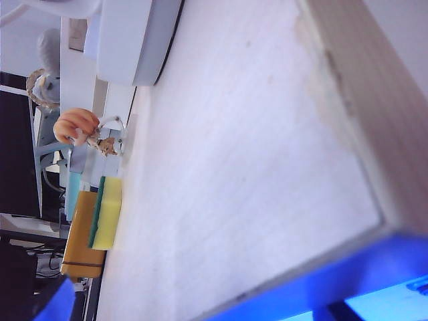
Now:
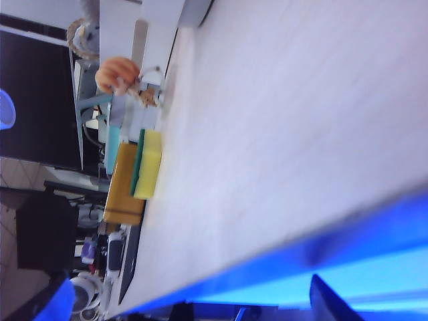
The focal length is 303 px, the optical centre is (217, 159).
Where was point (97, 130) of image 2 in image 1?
[58, 174]
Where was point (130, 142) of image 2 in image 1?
[91, 188]
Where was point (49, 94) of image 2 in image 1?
[6, 142]
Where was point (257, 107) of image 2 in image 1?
[190, 179]
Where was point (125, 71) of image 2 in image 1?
[84, 122]
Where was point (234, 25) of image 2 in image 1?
[177, 95]
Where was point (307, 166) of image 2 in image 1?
[219, 245]
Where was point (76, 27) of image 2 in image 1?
[36, 77]
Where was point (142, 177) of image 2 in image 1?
[102, 227]
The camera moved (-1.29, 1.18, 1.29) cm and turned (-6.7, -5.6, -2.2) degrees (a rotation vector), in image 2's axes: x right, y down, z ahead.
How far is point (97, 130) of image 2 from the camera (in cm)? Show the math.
Same point in image 1: (58, 174)
Lens distortion: small
Corrected for the turn = (58, 174) rotated by (6.7, 5.6, 2.2) degrees = (94, 133)
Shift in x = 94 - 97 = -3 px, too small to triangulate
Depth ~ 119.8 cm
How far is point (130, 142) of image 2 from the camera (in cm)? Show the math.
Same point in image 1: (91, 188)
Lens distortion: small
Corrected for the turn = (91, 188) rotated by (6.7, 5.6, 2.2) degrees = (125, 148)
Shift in y = 148 - 142 = 6 px, too small to triangulate
Depth ~ 68.2 cm
